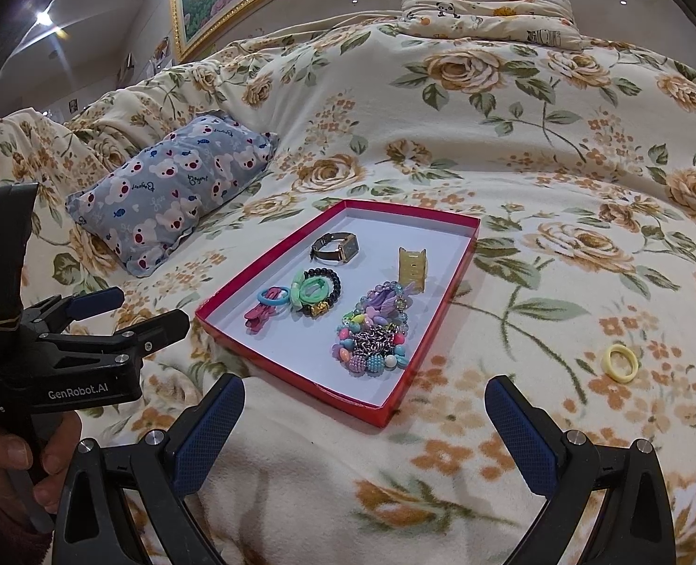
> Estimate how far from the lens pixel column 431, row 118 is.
about 52.0 cm
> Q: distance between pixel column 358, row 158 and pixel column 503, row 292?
about 48.4 cm
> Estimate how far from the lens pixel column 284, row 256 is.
about 36.0 cm
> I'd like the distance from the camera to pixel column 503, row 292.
about 25.9 cm
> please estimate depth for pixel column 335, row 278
about 31.3 cm
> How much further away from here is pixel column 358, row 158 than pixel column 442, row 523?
about 52.1 cm
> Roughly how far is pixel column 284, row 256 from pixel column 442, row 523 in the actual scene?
about 32.7 cm
